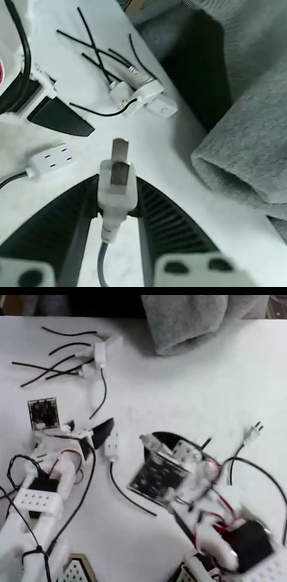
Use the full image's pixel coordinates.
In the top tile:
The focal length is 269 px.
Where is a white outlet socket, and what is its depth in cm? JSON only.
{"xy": [51, 158], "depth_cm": 30.3}
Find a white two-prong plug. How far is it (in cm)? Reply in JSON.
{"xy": [117, 180], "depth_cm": 11.7}
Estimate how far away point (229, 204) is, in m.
0.461
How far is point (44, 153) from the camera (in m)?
0.301
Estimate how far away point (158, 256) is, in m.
0.082
